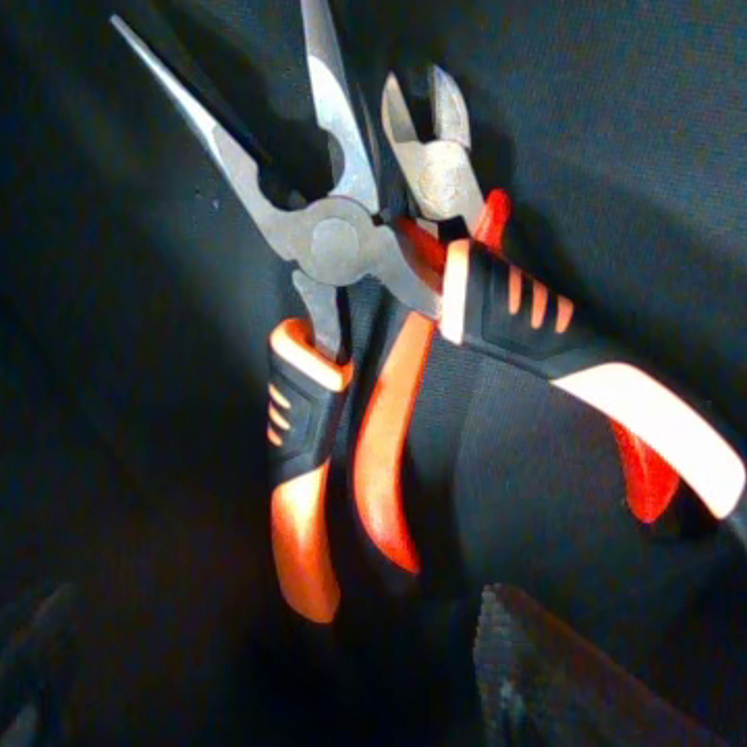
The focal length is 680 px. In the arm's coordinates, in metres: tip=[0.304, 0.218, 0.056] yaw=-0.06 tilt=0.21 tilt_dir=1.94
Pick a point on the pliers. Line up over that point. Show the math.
Pliers: pixel (496, 312)
Where the gripper would land: (295, 493)
Offset right in the image ≈ 0.034 m
Offset up in the image ≈ 0.040 m
Image right, in the arm's axes = (cos(yaw), sin(yaw)) = (cos(-0.06), sin(-0.06)) = (0.998, -0.060)
Image up, in the arm's axes = (-sin(yaw), cos(yaw)) = (0.060, 0.998)
Move = offset right × image right + offset up × image up = 0.034 × (0.998, -0.060) + 0.040 × (0.060, 0.998) = (0.036, 0.038) m
New position = tip + move = (0.304, 0.218) + (0.036, 0.038) = (0.340, 0.256) m
Length of the move = √(0.036² + 0.038²) = 0.052 m
Lined up to begin with (within 0.02 m)? 0.052 ≥ 0.02, so no
